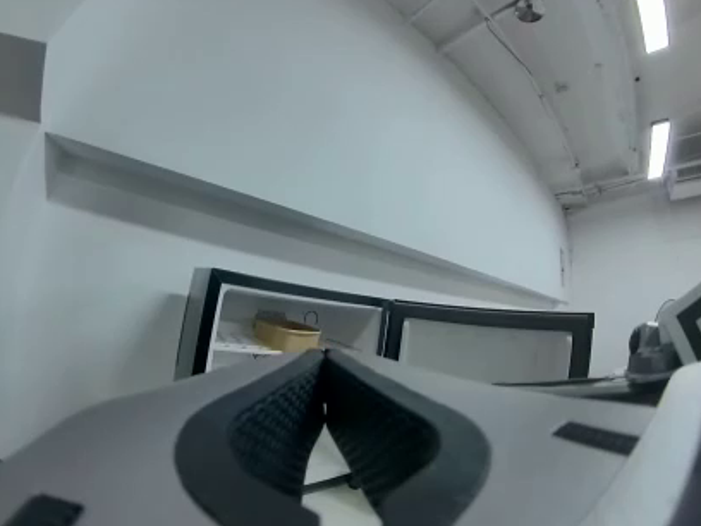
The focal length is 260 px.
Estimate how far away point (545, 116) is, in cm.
195.0
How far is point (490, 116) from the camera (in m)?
1.99
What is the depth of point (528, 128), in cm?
218.0
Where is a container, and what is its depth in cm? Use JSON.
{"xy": [284, 332], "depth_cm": 50.3}
